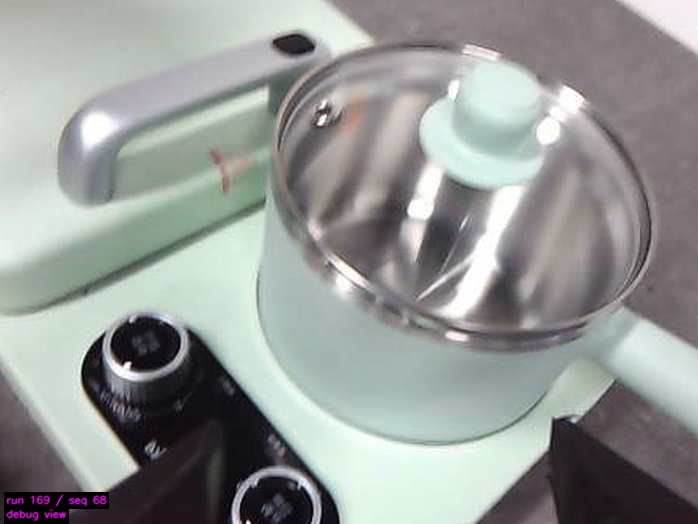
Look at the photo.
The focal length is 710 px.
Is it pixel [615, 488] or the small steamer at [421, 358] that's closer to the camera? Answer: pixel [615, 488]
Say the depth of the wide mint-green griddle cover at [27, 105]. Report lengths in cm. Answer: 33.9
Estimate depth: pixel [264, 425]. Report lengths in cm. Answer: 29.7
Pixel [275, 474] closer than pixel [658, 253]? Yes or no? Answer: yes
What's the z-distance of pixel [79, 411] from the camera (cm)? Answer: 28.9
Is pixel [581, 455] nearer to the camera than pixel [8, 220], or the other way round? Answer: pixel [581, 455]
